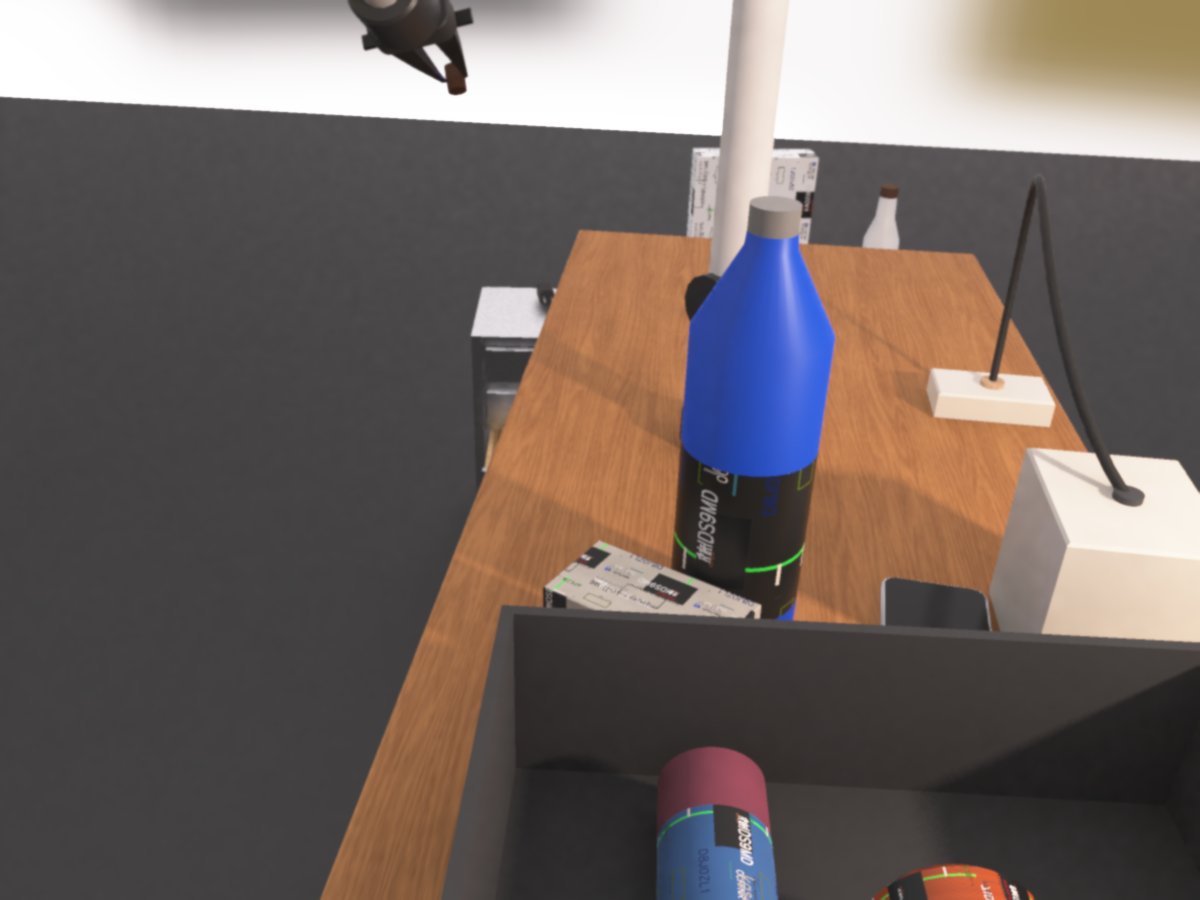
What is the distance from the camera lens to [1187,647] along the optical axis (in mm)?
582

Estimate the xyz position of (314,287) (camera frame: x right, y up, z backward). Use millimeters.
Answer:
(-817, 465, -3083)

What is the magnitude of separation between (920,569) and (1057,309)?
0.725 feet

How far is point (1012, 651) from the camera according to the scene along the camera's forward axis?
586 millimetres

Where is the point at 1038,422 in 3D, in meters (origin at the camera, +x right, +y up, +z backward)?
(0.427, 0.027, -1.050)

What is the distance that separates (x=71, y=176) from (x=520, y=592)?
3.841m

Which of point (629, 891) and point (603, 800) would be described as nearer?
point (629, 891)

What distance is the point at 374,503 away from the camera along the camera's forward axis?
2112 millimetres

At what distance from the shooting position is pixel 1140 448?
2394 millimetres

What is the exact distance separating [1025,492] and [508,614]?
0.383 metres

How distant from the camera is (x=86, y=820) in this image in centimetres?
142.6

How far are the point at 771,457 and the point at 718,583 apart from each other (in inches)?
3.93

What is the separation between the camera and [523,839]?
1.976 ft

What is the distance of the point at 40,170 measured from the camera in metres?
4.015

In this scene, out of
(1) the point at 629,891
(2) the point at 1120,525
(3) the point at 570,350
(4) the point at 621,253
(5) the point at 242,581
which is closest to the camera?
(1) the point at 629,891

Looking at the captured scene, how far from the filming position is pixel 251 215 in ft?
11.904

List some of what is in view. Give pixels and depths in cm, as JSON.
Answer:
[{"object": "cylinder", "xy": [454, 80], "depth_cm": 117.6}]

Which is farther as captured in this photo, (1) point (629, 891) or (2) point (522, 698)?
(2) point (522, 698)
